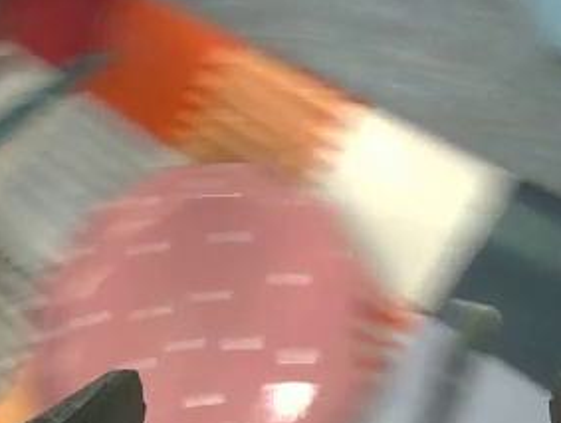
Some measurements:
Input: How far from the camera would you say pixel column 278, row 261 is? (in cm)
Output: From the viewpoint of this photo, pixel column 278, row 261 is 41.6 centimeters away.
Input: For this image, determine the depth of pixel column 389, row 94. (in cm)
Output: The image puts pixel column 389, row 94 at a depth of 43.9 centimeters.
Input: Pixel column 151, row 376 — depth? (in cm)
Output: The distance from the camera to pixel column 151, row 376 is 41.6 centimeters.
